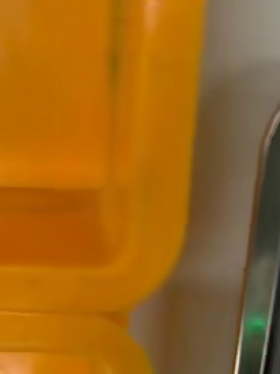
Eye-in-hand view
1. Please compute the straight-line distance between pixel (41, 200) and pixel (247, 3).
(A) 2 in
(B) 4 in
(C) 9 in
B
2. What's the depth to pixel (216, 310)?
(A) 20 in
(B) 10 in
B
3. Now find how far pixel (216, 310) is from pixel (194, 201).
(A) 2 in
(B) 1 in
A
4. Camera-to-pixel (57, 212) range?
(A) 4 in
(B) 8 in
B
5. What is the direct line distance between pixel (152, 133) and pixel (57, 212)?
(A) 4 in
(B) 3 in
B
6. Of pixel (41, 200) and pixel (134, 294), which lies nearer to the camera?
(A) pixel (41, 200)
(B) pixel (134, 294)
B
7. In terms of depth, which comes first from the camera: pixel (152, 133) or pixel (194, 201)?
(A) pixel (194, 201)
(B) pixel (152, 133)
B
